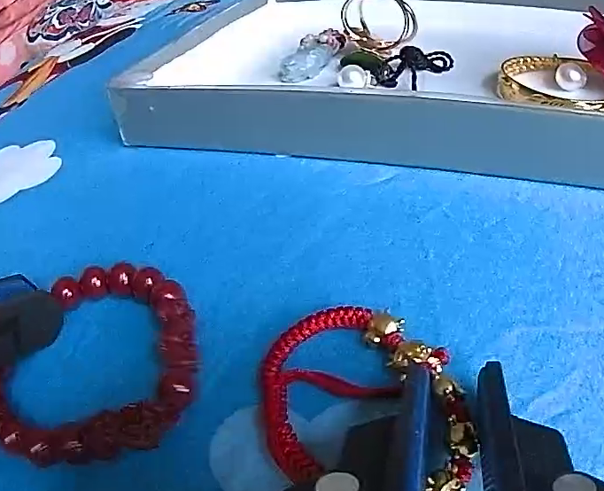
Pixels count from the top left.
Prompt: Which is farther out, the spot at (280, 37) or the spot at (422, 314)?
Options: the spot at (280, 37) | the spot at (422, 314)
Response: the spot at (280, 37)

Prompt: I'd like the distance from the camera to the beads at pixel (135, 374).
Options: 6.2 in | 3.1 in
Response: 6.2 in

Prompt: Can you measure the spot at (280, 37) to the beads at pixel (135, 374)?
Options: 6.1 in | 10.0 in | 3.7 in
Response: 10.0 in

